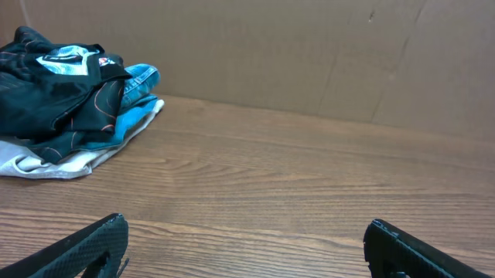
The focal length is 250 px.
Operator: How far is the black cloth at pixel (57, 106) in front of your fingers, counting only the direction they point? Use centimetres. Return JSON.
Robot: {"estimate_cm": 22.7}
Operator: Give the horizontal offset in the image from the fingertips to the black cloth. Use centimetres. Return JSON. Positive means right.
Robot: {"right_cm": -24.0}
